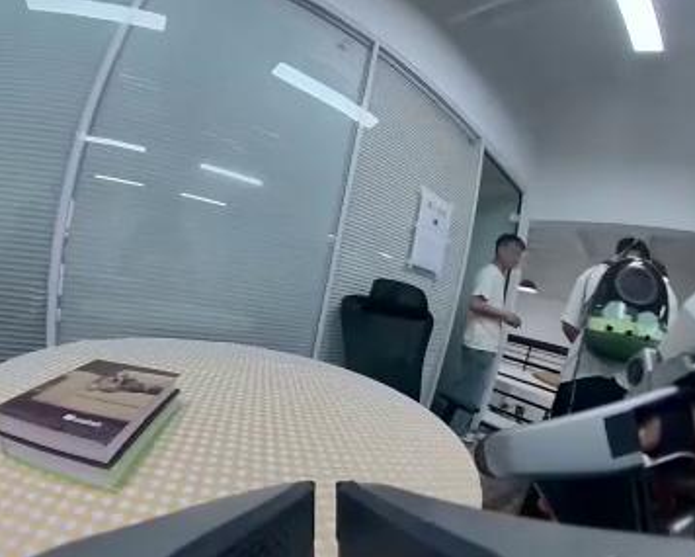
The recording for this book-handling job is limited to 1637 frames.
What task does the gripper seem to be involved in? It seems to be getting ready to handle the books on the round table.
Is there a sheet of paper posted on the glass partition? Yes, a white sheet is posted on the glass partition.
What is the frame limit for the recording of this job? 1637 frames
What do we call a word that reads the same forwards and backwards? A word that reads the same in both directions is called a palindrome.
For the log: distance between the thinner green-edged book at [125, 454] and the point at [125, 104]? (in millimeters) 1132 mm.
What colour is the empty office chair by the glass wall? Black
